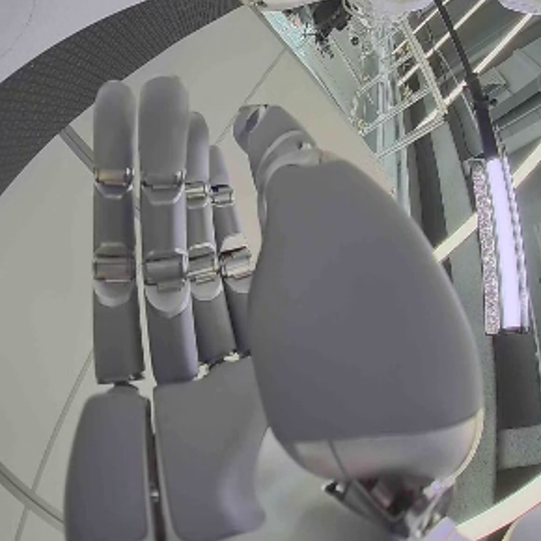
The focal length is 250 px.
lens-to-point at x=485, y=191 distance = 19 inches
z offset the point at x=448, y=168 from the point at x=172, y=25 = 65 inches
measured distance the point at x=64, y=109 to the point at x=485, y=191 = 33 inches
